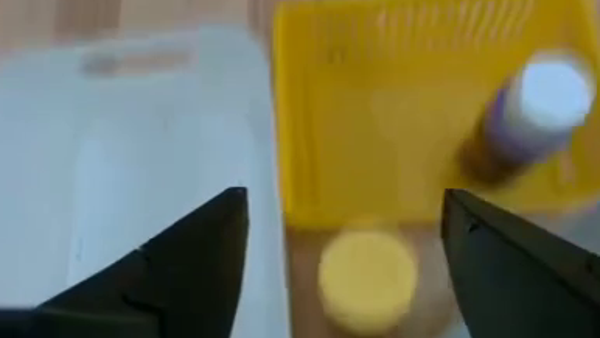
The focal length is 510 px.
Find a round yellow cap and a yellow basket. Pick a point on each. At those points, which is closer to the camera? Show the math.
Round yellow cap: at (369, 276), depth ≈ 16.9 cm
Yellow basket: at (397, 63), depth ≈ 29.4 cm
Compare the depths: 16.9 < 29.4
Closer to the camera: round yellow cap
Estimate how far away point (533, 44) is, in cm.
28.3
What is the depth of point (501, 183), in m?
0.26
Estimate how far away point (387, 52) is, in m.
0.29
